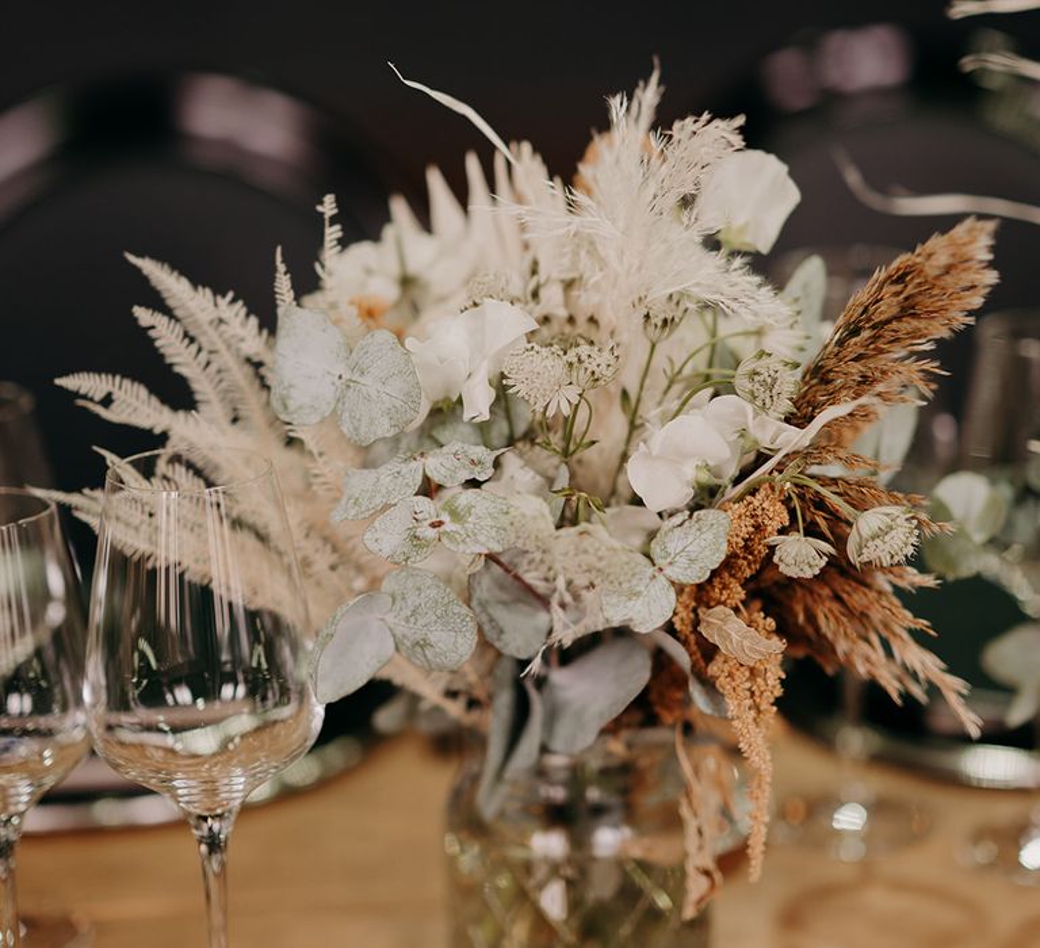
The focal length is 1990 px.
estimated depth of the tan dried frond at (x=752, y=725) - 0.737 m
the surface at (x=652, y=568) depth from viewpoint - 0.739 m
estimated 3D distance, the clear wine glass at (x=197, y=639) to the dried floral bouquet at (x=581, y=447) - 0.164 m
the clear wine glass at (x=197, y=639) depth from viewpoint - 0.756 m
camera depth of the dried floral bouquet at (x=581, y=447) - 0.755 m
depth reading for the white sweet pea flower at (x=702, y=450) - 0.739 m
